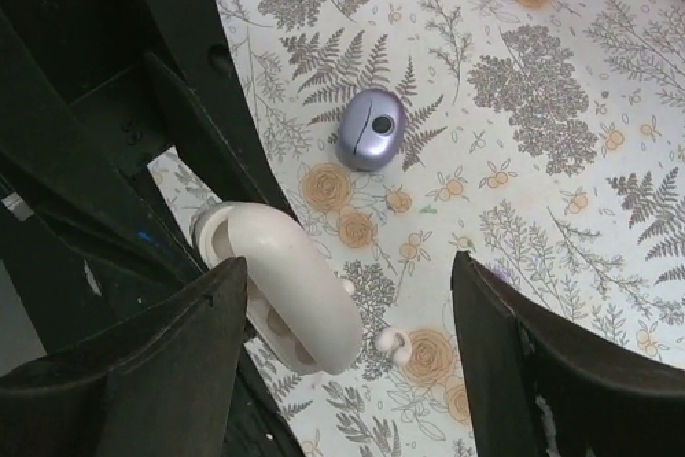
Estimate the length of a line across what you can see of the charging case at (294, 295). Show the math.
Real size ~ 6.6 cm
Edges: (220, 204), (350, 365)
Size in the image = sqrt((350 - 220)**2 + (365 - 204)**2) = 207 px
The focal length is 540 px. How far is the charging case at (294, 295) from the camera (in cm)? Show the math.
Depth = focal length * real size / size in the image = 540 * 6.6 / 207 = 17.2 cm
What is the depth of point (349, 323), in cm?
17.0
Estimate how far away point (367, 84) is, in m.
0.442
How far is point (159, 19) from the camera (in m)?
0.142
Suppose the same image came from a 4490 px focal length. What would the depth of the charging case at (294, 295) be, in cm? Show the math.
Depth = focal length * real size / size in the image = 4490 * 6.6 / 207 = 143.2 cm
